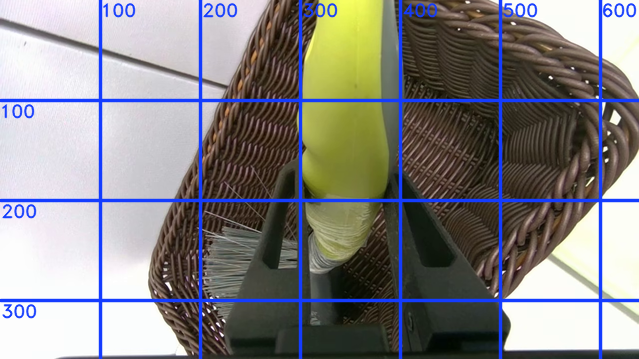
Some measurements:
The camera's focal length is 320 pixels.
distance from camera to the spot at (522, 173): 168 mm
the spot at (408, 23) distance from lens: 177 mm
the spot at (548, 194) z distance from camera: 132 mm
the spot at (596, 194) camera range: 123 mm
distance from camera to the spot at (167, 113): 211 mm
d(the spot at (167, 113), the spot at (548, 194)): 216 mm
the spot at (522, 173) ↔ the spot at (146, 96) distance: 219 mm
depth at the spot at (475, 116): 222 mm
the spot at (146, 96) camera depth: 194 mm
